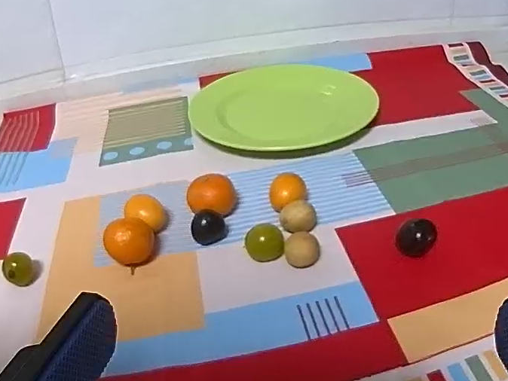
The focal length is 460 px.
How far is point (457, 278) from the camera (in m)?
0.314
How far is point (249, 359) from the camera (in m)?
0.266
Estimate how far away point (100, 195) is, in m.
0.415
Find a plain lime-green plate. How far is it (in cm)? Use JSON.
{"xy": [275, 107], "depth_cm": 54.3}
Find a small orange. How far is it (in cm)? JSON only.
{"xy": [208, 192], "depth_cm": 36.8}
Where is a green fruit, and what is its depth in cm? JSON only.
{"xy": [262, 239], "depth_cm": 33.2}
